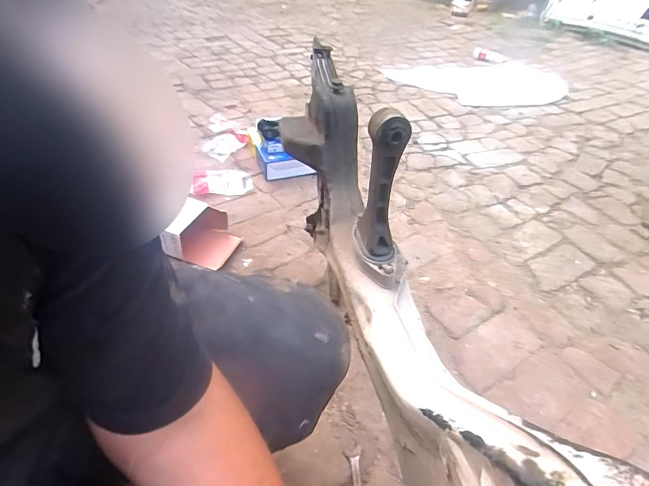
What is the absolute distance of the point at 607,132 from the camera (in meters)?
1.47

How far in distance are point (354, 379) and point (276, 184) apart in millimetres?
774

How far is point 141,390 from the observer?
25.8 cm

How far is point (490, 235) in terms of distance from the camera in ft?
3.60

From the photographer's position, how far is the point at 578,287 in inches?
37.42

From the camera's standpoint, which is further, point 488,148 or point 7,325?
point 488,148

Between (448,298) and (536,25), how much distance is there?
220.3 centimetres

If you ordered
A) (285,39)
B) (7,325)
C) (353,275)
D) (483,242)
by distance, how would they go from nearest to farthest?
(7,325) → (353,275) → (483,242) → (285,39)

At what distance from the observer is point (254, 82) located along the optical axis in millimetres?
2012

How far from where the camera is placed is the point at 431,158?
142.0 cm

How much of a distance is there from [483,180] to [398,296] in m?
0.98

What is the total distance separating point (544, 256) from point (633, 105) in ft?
3.82

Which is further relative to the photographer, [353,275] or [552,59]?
[552,59]

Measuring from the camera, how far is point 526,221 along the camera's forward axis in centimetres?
113.5

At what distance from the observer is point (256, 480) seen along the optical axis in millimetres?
314

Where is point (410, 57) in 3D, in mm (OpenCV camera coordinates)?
(530, -1144, 2208)

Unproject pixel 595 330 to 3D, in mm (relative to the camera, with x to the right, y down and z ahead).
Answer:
(644, 206, 863)

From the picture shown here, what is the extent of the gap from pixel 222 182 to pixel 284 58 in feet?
4.44

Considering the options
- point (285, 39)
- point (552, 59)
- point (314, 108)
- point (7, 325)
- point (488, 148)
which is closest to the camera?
point (7, 325)

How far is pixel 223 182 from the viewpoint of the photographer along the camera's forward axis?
4.124 ft

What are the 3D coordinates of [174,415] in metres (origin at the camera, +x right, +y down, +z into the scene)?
(-0.114, 0.131, 0.282)

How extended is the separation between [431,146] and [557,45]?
1.37 meters
